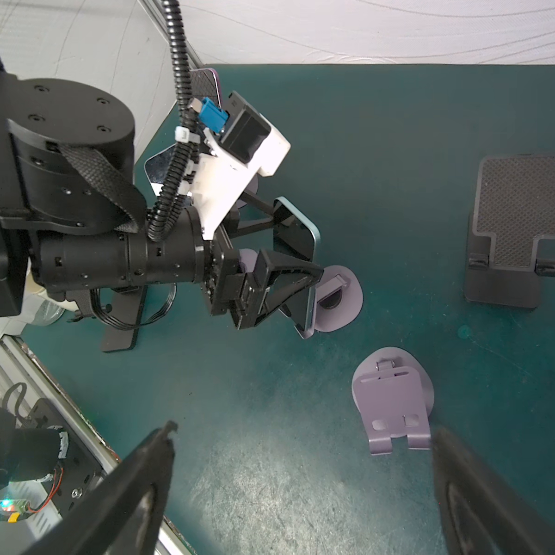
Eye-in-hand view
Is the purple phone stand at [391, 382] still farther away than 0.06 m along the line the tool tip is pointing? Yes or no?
yes

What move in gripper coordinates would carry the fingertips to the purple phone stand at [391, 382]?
The gripper should go 81 mm right, 119 mm down and 138 mm forward.

